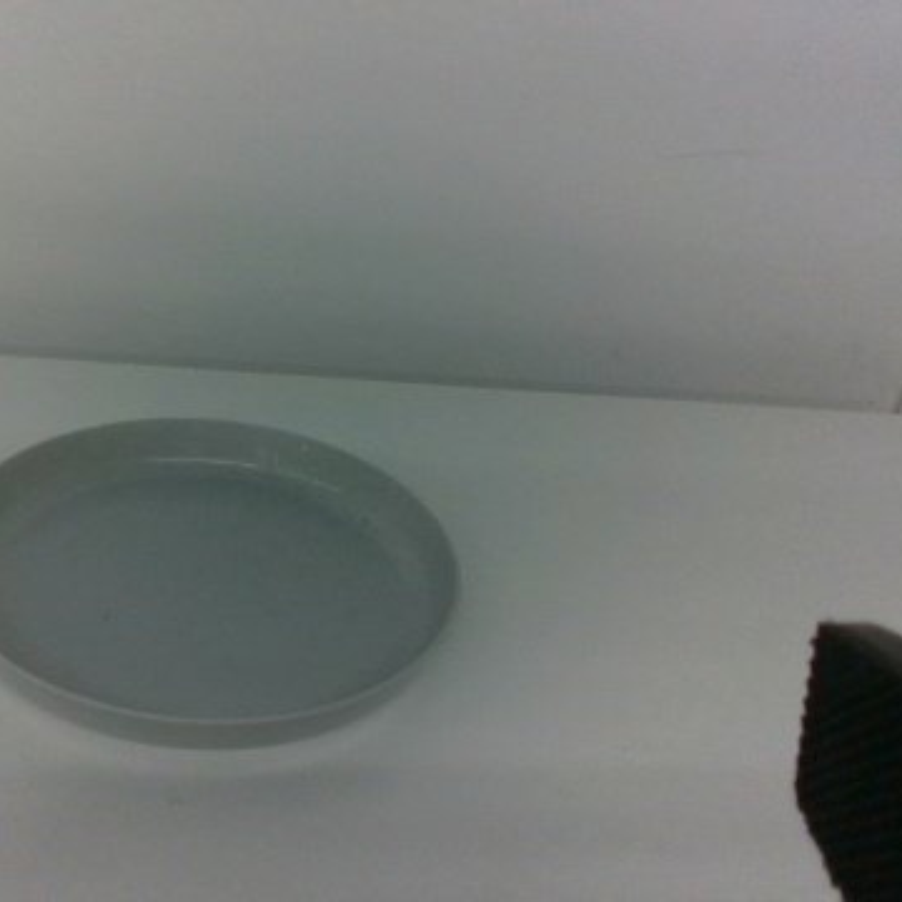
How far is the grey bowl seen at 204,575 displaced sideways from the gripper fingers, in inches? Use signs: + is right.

-1.9

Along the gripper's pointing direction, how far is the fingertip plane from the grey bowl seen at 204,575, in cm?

28.9

